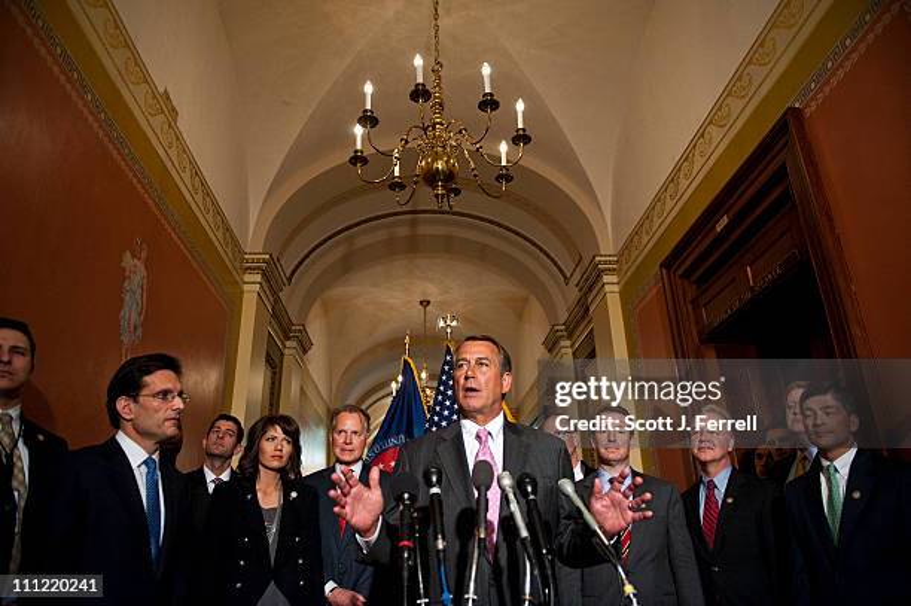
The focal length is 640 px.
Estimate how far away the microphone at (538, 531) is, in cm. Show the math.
Edges: (524, 472), (553, 605)
Real size across the view ≈ 30.4 cm
Size in pixels = √((553 − 524)² + (605 − 472)²) = 136 px
Depth = focal length × real size ÷ size in pixels = 640 × 30.4 ÷ 136 = 143.1 cm
